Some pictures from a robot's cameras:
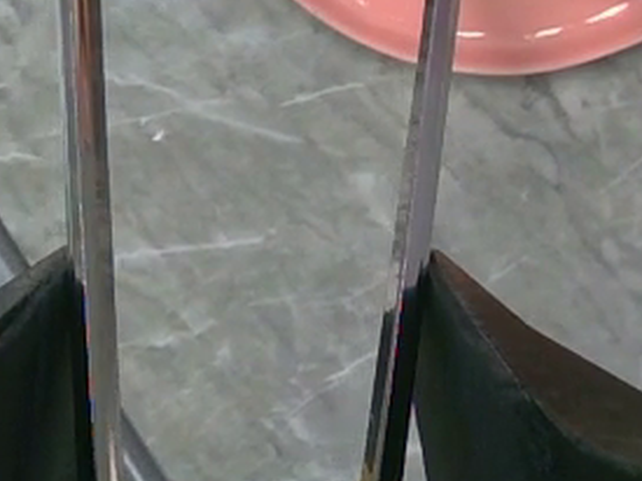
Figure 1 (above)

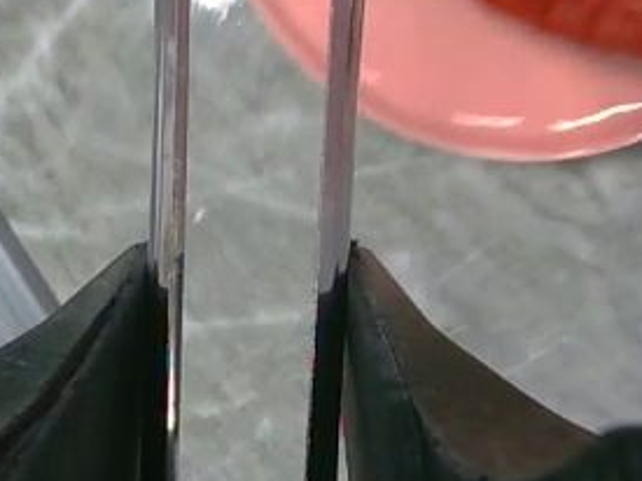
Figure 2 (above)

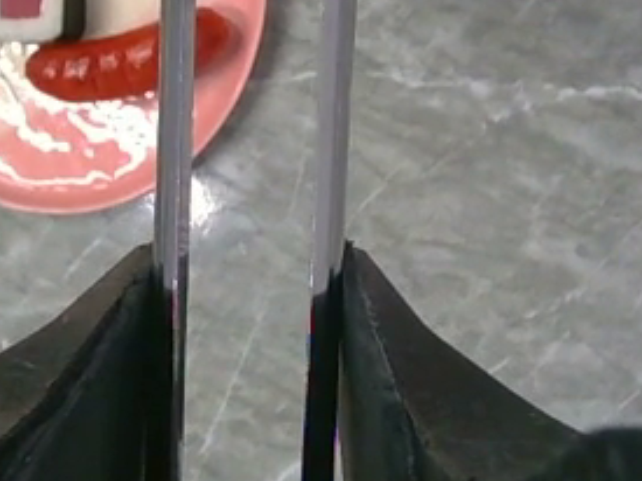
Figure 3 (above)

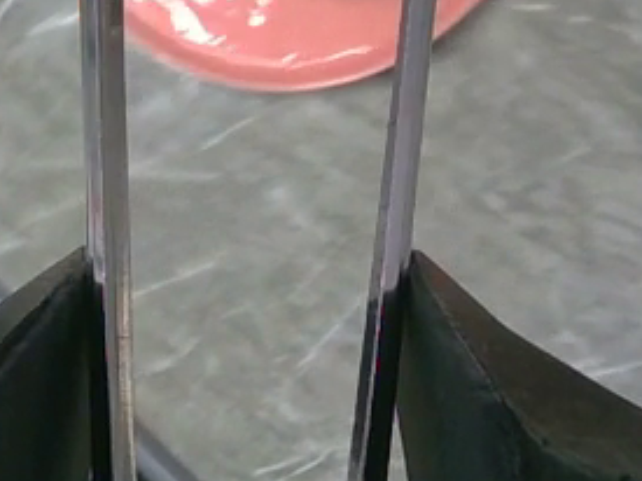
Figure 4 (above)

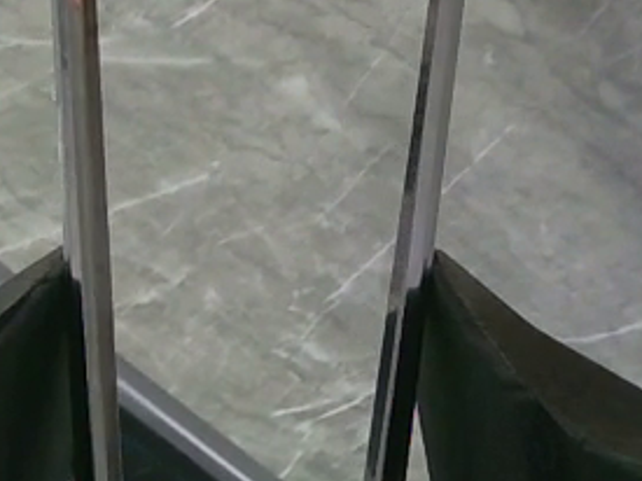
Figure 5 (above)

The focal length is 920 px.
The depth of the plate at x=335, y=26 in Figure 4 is 36.9 cm.
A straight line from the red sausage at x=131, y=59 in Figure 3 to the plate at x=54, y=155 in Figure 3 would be 7.3 cm long.
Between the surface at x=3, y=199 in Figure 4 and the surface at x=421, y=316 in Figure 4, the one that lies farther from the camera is the surface at x=3, y=199 in Figure 4.
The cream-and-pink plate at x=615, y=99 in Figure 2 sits 30.2 cm from the camera.
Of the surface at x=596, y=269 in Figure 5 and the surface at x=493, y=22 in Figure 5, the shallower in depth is the surface at x=493, y=22 in Figure 5.
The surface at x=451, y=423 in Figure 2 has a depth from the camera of 8.1 cm.
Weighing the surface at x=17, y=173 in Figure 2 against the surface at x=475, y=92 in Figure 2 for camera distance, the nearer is the surface at x=475, y=92 in Figure 2.
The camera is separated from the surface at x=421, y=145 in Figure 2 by 32.8 cm.
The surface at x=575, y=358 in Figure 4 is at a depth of 39.7 cm.
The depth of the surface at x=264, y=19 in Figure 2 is 31.2 cm.
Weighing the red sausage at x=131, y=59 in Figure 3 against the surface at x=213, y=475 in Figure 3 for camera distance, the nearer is the red sausage at x=131, y=59 in Figure 3.
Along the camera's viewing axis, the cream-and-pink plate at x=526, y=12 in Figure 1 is 30.5 cm out.
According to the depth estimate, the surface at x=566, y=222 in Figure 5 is 28.6 cm from the camera.
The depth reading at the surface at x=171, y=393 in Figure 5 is 35.3 cm.
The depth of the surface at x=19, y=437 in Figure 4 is 9.8 cm.
